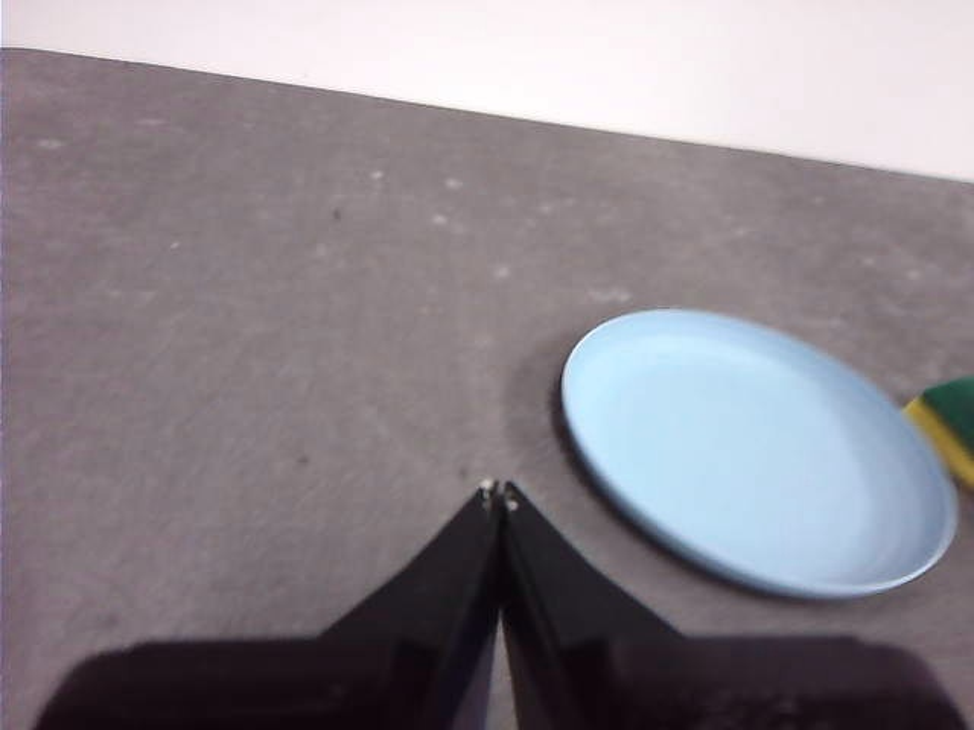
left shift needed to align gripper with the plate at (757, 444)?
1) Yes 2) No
2
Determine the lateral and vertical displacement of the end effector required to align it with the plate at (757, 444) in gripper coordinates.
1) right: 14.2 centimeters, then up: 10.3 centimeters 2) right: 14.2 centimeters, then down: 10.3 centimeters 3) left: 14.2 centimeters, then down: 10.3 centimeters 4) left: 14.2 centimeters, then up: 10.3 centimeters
2
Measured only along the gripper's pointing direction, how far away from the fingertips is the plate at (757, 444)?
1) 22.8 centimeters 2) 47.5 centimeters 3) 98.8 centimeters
1
